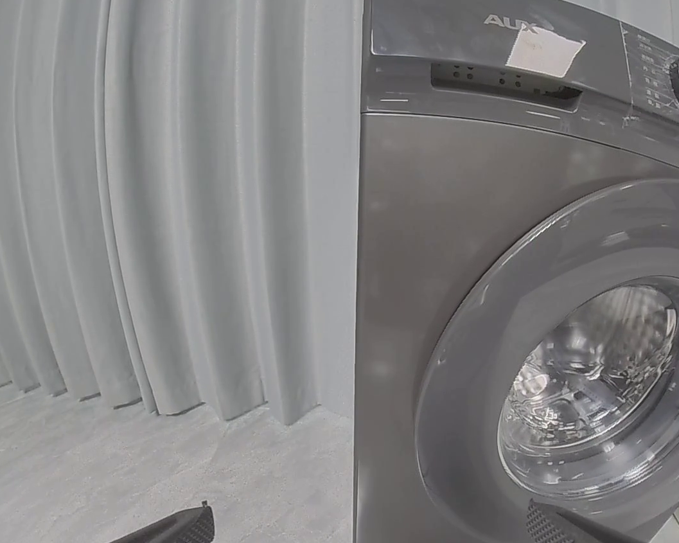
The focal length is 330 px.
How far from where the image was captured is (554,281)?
0.240 meters

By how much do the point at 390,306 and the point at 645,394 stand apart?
1.375 ft

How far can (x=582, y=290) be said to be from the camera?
24.5 centimetres

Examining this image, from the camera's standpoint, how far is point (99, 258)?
84.7 cm

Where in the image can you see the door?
[608, 390]

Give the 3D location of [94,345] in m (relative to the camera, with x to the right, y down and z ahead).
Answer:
(-0.753, 0.192, 0.882)

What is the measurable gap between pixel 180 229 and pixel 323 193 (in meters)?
0.369

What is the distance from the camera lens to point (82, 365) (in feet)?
3.138

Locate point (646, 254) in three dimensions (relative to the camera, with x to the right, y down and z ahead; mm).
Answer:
(267, -29, 229)

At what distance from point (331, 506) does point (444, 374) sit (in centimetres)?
57.6

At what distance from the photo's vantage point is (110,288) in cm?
87.1

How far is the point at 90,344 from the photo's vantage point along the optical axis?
87.8 centimetres

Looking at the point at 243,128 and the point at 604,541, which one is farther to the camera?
the point at 243,128

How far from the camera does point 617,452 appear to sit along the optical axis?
0.323 meters

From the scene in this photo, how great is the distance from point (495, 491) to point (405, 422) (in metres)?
0.150

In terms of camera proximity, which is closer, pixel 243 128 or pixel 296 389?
pixel 243 128

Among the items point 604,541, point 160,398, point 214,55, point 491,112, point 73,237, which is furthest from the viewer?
point 160,398

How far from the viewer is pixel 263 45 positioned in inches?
26.55
